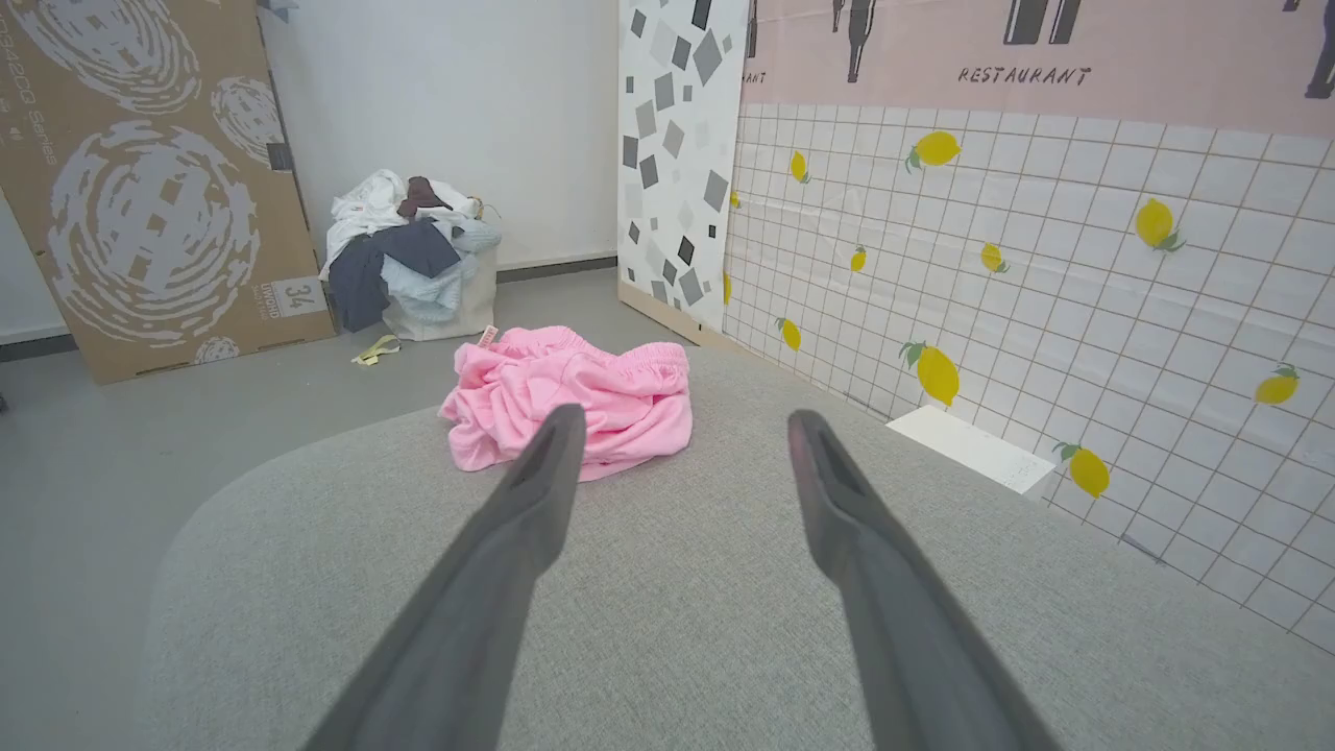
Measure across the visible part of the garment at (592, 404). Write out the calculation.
Physical span ≈ 18.1 cm
Opposite edges: (449, 393), (690, 413)
Span in pixels = √((690 − 449)² + (413 − 393)²) = 242 px
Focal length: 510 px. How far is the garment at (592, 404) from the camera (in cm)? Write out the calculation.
Depth = focal length × physical span / span in pixels = 510 × 18.1 / 242 = 38.1 cm
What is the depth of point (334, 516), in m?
0.324
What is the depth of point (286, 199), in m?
1.271
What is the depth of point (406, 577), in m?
0.281
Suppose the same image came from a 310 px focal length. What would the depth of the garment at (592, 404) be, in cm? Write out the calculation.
Depth = focal length × physical span / span in pixels = 310 × 18.1 / 242 = 23.2 cm
